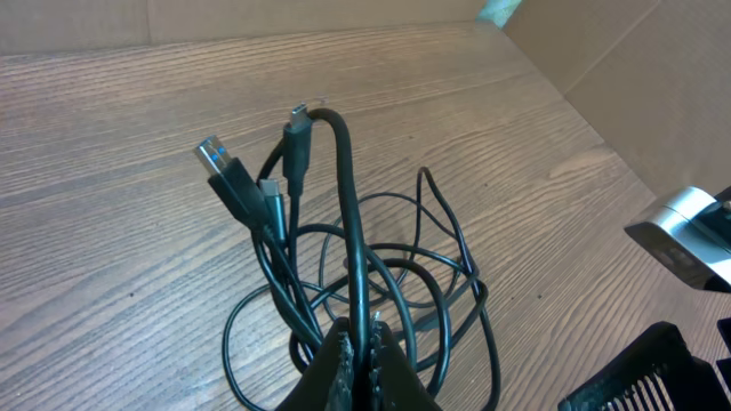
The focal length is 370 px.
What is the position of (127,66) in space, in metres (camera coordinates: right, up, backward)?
(-0.268, 0.156, -0.412)

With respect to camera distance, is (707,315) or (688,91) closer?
(707,315)

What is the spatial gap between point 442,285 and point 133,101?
0.40 m

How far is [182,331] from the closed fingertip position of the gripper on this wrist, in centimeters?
26.5

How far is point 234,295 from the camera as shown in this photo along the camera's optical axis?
1.093ft

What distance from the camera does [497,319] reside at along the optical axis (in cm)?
43.0

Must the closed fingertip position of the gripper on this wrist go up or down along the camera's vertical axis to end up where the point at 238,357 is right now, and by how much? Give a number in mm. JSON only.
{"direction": "down", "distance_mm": 93}

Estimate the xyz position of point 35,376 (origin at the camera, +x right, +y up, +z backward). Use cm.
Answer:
(-22.9, -11.8, -25.6)

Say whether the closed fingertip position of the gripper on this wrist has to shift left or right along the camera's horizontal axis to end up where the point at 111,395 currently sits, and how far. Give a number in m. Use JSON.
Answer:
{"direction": "left", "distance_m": 0.183}

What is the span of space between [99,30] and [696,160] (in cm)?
92.8

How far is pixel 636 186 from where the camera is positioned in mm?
716

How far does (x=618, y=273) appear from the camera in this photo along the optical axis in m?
0.56

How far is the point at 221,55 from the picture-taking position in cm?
47.5

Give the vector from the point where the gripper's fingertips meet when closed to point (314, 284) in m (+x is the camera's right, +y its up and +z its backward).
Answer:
(-0.050, -0.044, -0.271)

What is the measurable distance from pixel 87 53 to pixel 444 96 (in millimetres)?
489

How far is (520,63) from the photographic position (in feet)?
2.61

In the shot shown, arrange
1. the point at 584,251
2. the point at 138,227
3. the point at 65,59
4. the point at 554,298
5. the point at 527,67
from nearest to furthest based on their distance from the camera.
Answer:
the point at 138,227, the point at 65,59, the point at 554,298, the point at 584,251, the point at 527,67

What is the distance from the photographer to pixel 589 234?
582 mm

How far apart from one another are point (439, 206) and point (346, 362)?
427 millimetres

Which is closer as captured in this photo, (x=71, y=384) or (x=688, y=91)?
(x=71, y=384)

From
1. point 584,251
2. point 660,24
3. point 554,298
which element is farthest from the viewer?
point 660,24

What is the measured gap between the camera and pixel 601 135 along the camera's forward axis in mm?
768

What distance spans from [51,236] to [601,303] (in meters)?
0.63

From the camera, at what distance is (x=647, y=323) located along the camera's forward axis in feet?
1.73

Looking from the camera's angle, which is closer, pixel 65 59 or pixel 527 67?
pixel 65 59

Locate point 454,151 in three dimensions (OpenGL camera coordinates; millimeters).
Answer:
(131, 82, -557)

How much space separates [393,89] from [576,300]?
15.71 inches
